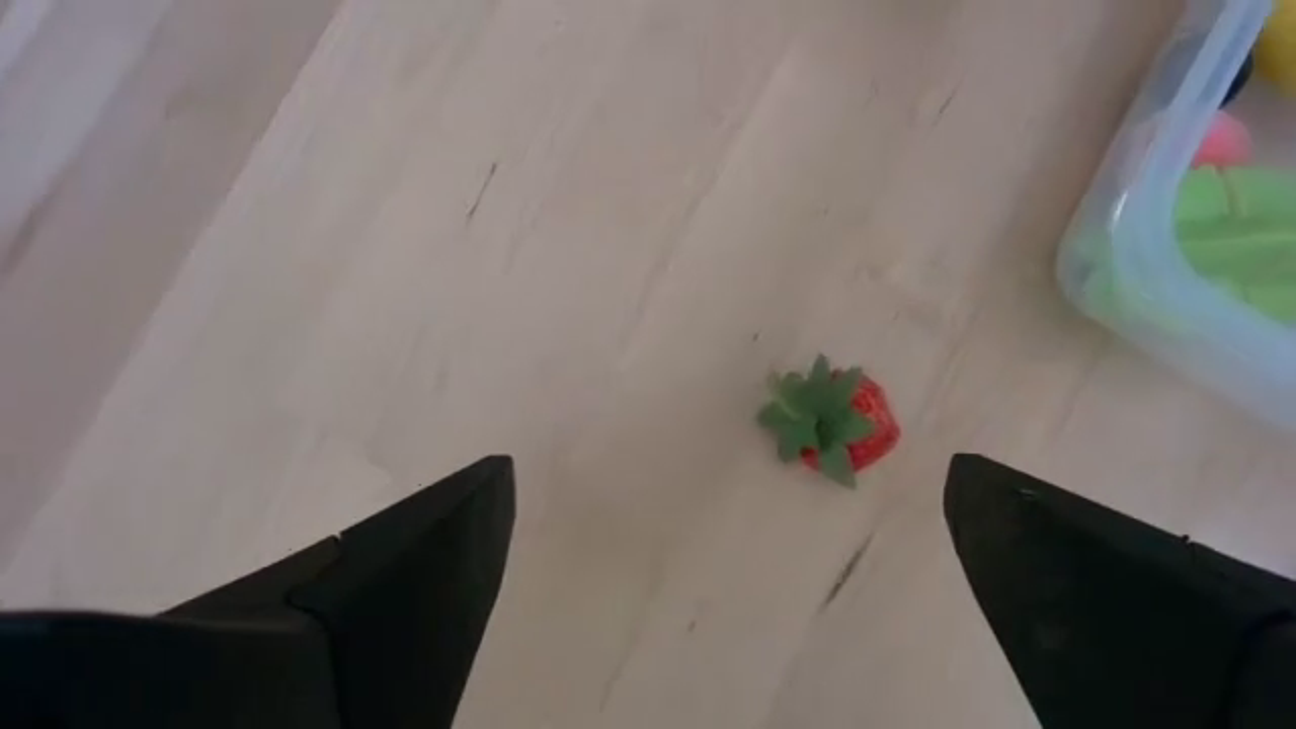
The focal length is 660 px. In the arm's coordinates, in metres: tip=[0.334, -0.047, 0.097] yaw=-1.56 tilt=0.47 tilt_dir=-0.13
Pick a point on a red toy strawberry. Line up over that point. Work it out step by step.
Red toy strawberry: at (829, 422)
Where the gripper would land: (664, 468)
Offset right in the picture ≈ 0.050 m
Offset up in the picture ≈ 0.014 m
Picture right, in the arm's axes = (cos(yaw), sin(yaw)) = (cos(-1.56), sin(-1.56)) = (0.011, -1.000)
Picture up, in the arm's axes = (-sin(yaw), cos(yaw)) = (1.000, 0.011)
Move = offset right × picture right + offset up × picture up = 0.050 × (0.011, -1.000) + 0.014 × (1.000, 0.011) = (0.015, -0.050) m
New position = tip + move = (0.334, -0.047) + (0.015, -0.050) = (0.349, -0.097) m
Distance to move = √(0.015² + (-0.050)²) = 0.052 m
Already lined up (within 0.02 m)? 0.052 ≥ 0.02, so no
